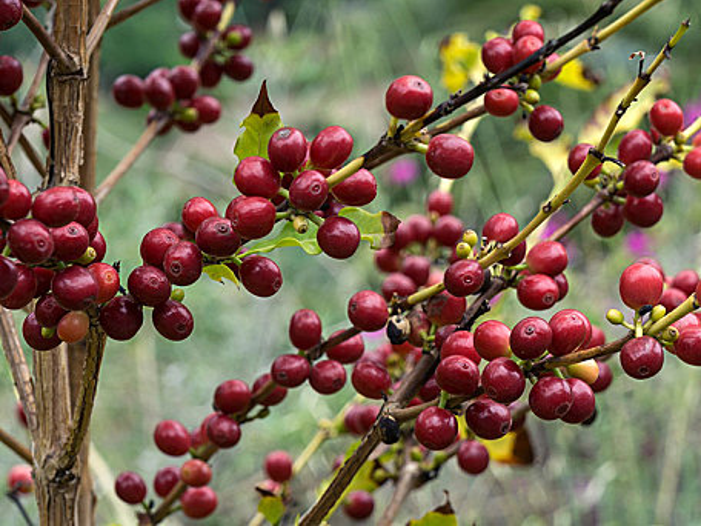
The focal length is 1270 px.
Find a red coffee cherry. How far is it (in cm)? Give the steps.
Pixel: (449, 156)
Edges: (428, 149), (472, 162)
Apparent size = sqrt((472 - 428)^2 + (162 - 149)^2) = 46 px
Real size: about 1.5 cm
Distance from the camera = focal length * real size / apparent size = 1270 * 1.5 / 46 = 41.4 cm
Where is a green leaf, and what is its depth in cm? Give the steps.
Pixel: (259, 128)
Edges: (242, 159), (265, 82)
Apparent size = sqrt((265 - 242)^2 + (159 - 82)^2) = 80 px
Real size: about 2.6 cm
Distance from the camera = focal length * real size / apparent size = 1270 * 2.6 / 80 = 41.3 cm
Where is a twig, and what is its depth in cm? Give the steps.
Pixel: (48, 42)
Edges: (23, 5), (74, 71)
Apparent size = sqrt((74 - 23)^2 + (71 - 5)^2) = 83 px
Real size: about 2.7 cm
Distance from the camera = focal length * real size / apparent size = 1270 * 2.7 / 83 = 41.3 cm
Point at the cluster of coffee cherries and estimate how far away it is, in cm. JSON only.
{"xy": [644, 169], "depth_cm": 44.3}
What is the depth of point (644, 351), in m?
0.378
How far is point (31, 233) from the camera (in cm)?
34.2
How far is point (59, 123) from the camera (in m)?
0.425
